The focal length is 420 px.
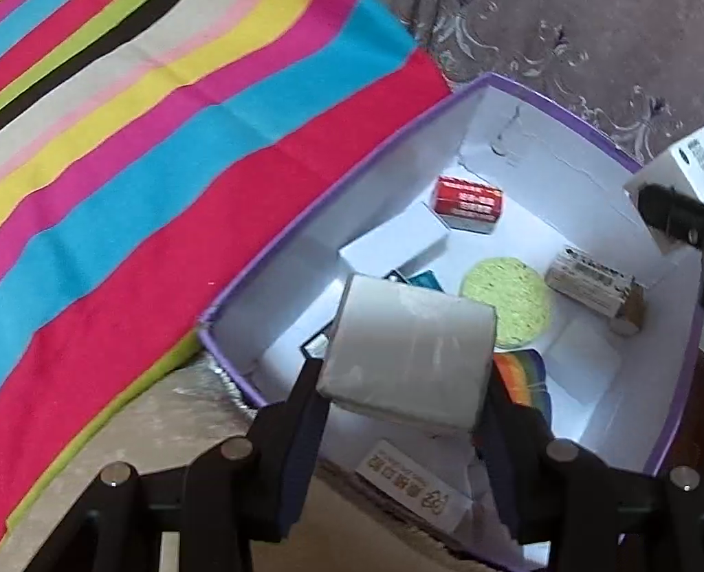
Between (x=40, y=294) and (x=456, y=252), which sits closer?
(x=40, y=294)

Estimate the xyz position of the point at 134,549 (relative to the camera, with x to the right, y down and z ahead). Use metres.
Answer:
(-0.039, 0.046, 0.057)

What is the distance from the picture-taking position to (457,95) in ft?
0.944

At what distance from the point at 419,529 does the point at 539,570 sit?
0.078m

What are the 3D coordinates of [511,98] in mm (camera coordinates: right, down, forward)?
(133, -159, 316)

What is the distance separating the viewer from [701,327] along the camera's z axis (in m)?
0.221

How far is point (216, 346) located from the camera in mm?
197

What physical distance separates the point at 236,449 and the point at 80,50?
44.4 centimetres

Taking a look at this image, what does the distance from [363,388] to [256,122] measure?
0.233 metres

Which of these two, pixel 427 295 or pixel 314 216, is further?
pixel 314 216

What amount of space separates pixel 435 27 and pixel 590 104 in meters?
0.419

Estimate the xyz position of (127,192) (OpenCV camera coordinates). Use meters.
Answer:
(-0.146, -0.057, 0.241)

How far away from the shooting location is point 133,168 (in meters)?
0.250

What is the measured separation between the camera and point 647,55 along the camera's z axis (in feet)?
1.992

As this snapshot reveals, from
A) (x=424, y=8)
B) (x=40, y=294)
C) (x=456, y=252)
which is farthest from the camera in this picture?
(x=424, y=8)

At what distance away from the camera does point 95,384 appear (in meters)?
0.184

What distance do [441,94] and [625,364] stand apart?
0.274m

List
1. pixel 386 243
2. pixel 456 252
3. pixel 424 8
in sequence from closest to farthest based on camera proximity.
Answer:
pixel 386 243 → pixel 456 252 → pixel 424 8

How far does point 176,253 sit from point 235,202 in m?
0.046

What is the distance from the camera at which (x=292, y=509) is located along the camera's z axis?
76mm

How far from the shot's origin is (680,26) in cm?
51.1

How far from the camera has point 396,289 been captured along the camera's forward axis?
0.355 feet

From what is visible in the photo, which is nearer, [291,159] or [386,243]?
[291,159]
